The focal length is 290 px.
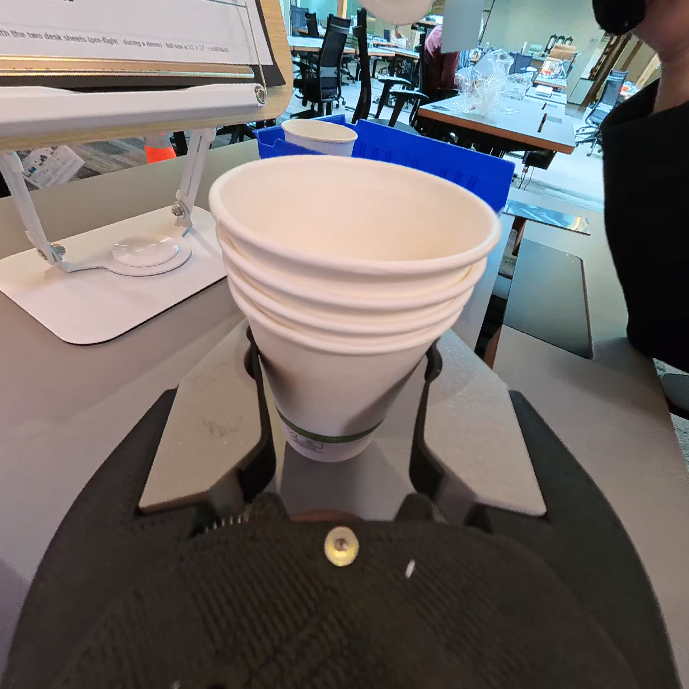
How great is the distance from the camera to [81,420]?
0.193 m

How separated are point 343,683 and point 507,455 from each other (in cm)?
5.3

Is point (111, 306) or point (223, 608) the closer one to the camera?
point (223, 608)

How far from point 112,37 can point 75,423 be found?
0.241 m

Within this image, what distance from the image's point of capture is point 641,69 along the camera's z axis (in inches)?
185.55

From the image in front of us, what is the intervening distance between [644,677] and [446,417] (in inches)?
1.93

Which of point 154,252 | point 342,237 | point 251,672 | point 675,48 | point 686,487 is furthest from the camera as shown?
point 154,252

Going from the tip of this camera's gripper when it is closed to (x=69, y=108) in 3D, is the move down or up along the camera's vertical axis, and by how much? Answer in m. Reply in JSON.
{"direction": "up", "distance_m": 0.111}

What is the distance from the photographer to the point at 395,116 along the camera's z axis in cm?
185.0

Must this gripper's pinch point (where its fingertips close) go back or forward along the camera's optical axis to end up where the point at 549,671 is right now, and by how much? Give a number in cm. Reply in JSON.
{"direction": "back", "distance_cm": 11.5}

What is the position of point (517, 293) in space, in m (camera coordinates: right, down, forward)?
(0.220, -0.065, 0.367)

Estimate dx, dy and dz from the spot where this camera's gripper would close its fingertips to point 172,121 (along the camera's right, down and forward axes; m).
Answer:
(-0.121, -0.142, 0.050)

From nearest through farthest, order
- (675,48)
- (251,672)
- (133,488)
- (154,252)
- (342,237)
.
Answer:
(251,672) → (133,488) → (342,237) → (675,48) → (154,252)

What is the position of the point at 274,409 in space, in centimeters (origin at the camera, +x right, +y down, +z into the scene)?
(-5.3, 4.9, 21.8)

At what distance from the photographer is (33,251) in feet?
0.960

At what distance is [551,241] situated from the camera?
0.490m

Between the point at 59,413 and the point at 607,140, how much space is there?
452 millimetres

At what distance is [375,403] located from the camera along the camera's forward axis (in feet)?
0.379

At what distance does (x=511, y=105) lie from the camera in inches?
78.52

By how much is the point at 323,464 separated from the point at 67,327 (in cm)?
23.7

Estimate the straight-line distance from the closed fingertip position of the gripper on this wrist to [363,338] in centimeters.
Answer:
7.2

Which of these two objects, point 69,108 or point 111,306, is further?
point 111,306

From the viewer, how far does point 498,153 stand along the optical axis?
61.34 inches

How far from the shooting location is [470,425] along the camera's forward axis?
0.253 ft

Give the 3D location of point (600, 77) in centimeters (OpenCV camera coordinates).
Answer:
(407.4, -425.2, 460.7)

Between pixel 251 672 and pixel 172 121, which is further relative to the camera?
pixel 172 121

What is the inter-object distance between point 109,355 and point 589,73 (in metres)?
7.350
